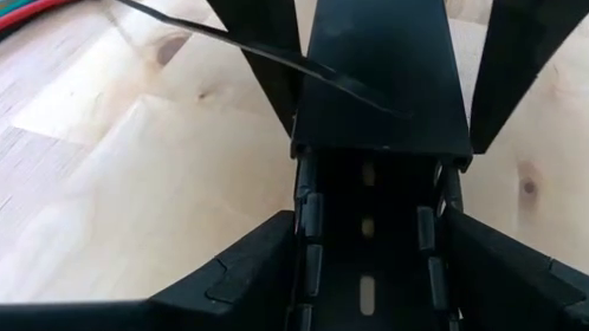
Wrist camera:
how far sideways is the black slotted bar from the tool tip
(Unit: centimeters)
0.4 centimetres left
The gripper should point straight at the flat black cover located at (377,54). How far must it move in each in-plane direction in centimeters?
0.2 centimetres right and 4.6 centimetres up
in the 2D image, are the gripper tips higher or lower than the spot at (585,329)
higher
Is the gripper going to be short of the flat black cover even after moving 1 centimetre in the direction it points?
yes
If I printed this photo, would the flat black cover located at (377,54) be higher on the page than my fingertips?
yes
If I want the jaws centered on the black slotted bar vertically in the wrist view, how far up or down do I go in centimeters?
0.4 centimetres down
